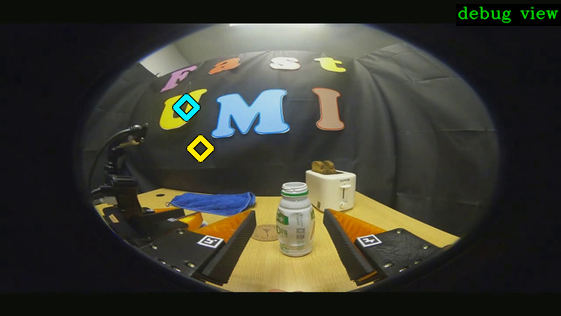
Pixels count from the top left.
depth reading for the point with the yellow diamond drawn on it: 578 millimeters
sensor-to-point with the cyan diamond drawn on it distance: 549 millimeters
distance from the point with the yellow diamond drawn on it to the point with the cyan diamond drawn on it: 345 millimeters
